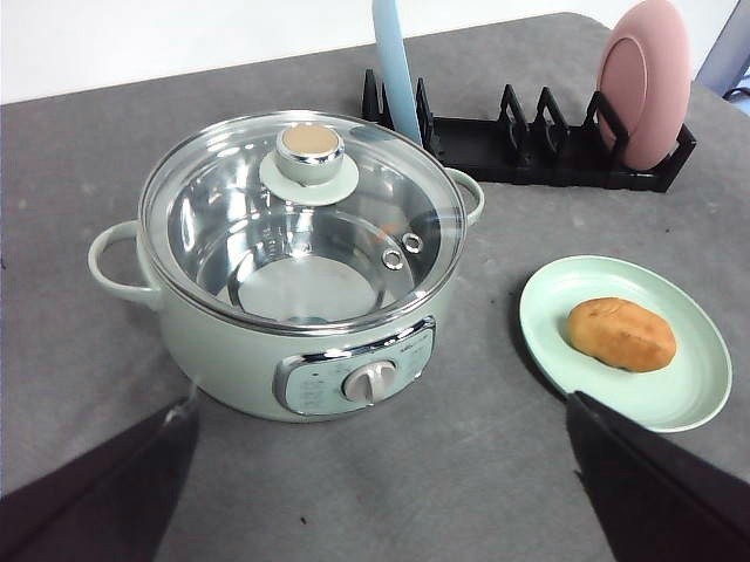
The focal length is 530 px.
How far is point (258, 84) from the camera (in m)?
0.777
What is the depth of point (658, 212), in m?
0.689
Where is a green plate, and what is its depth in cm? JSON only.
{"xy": [677, 397], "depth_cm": 49.7}
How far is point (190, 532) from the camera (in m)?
0.372
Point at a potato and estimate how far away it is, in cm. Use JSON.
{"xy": [611, 328], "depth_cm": 48.5}
